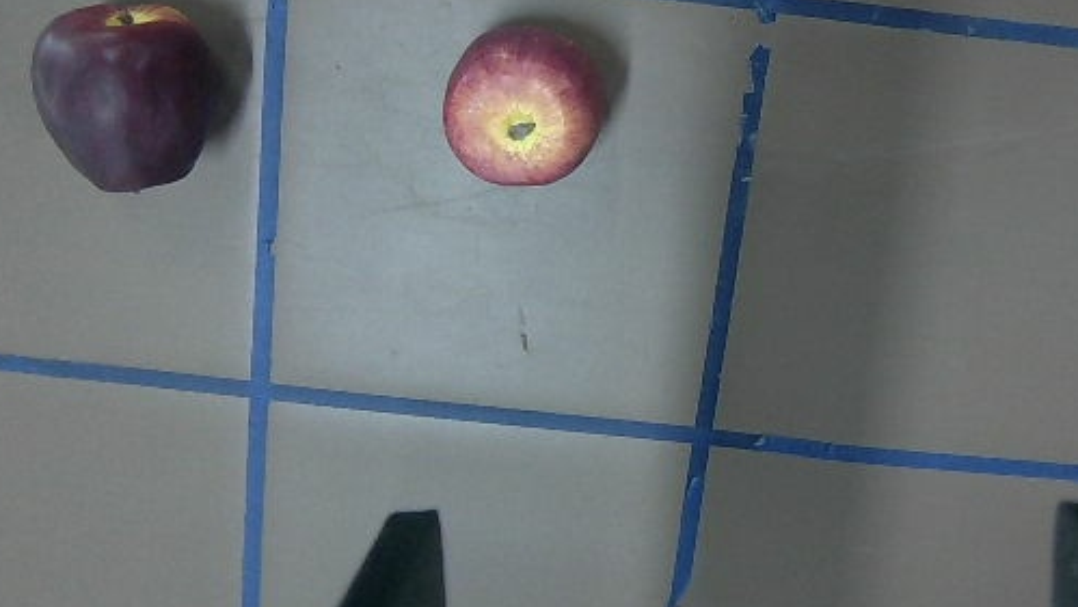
Prompt: which way does the maroon apple located at x=119, y=91 need to move to get to the red apple located at x=528, y=100? left or right?
Response: right

Prompt: Assess: is the red apple located at x=528, y=100 narrow enough for a finger spread of 30 millimetres? True or false?
Response: False

